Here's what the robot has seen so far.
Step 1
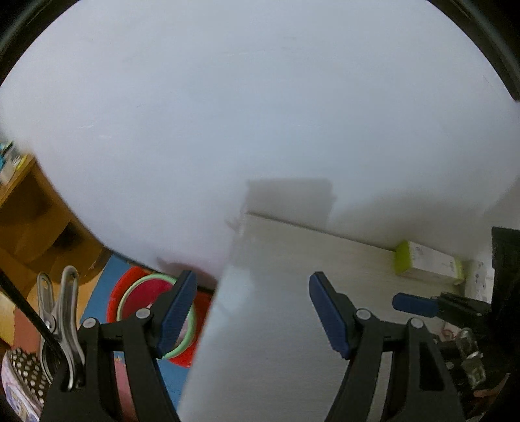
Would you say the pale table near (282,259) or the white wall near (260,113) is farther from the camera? pale table
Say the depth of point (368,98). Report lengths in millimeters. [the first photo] 149
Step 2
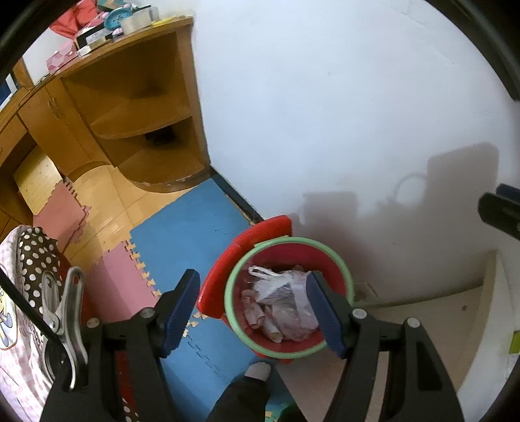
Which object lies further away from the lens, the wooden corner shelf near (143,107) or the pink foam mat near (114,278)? pink foam mat
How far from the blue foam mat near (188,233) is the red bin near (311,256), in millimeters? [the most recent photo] 639
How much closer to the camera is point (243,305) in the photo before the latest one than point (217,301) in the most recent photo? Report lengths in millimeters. 143
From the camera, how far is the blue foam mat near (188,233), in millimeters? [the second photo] 906
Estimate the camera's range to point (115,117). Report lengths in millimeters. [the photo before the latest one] 216
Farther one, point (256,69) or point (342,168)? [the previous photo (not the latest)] point (342,168)
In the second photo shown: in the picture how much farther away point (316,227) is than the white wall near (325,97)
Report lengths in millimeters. 281
